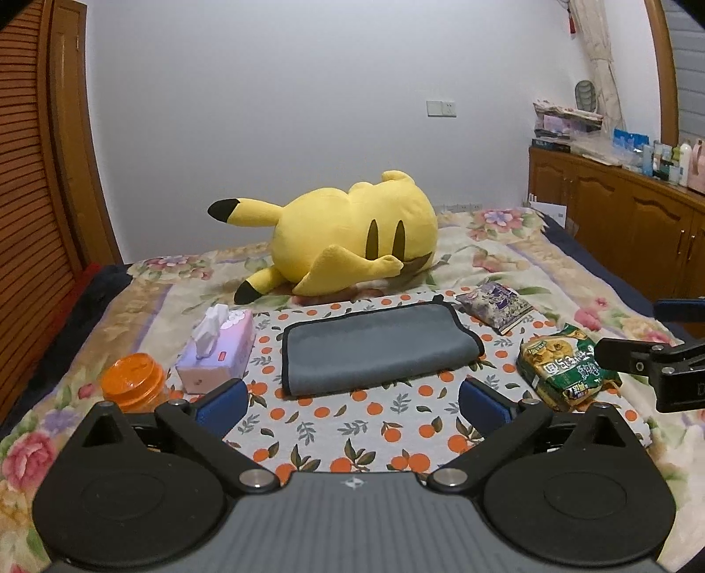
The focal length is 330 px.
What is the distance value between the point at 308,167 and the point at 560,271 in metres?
1.317

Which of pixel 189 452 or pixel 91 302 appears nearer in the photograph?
pixel 189 452

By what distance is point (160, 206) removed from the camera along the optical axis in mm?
1541

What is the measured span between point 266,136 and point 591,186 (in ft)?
5.402

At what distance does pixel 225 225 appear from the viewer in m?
1.672

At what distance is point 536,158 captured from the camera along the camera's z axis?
1.616 m

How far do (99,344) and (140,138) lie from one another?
4.640ft

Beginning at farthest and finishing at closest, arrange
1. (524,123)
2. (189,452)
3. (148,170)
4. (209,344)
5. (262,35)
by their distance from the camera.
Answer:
(524,123) > (148,170) > (262,35) > (209,344) > (189,452)

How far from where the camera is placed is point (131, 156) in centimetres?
135.9

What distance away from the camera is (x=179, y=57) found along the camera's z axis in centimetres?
114.3

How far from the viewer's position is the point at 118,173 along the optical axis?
1.387 m

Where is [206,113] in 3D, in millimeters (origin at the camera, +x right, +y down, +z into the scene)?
(-770, -991, 1344)

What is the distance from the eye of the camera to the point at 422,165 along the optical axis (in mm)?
1656

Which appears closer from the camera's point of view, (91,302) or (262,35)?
(91,302)

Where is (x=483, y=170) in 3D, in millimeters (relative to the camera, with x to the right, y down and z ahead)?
(741, -789, 1701)

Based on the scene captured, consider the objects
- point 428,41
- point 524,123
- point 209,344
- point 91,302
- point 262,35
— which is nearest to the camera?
point 209,344

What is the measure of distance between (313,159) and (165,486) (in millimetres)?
1727

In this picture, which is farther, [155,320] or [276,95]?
[276,95]

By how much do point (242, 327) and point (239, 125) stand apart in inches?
54.43

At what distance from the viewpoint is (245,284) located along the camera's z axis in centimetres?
73.0

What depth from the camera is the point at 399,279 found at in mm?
764

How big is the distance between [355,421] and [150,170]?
177.0 centimetres

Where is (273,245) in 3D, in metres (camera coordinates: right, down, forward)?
(-0.185, -0.135, 0.708)
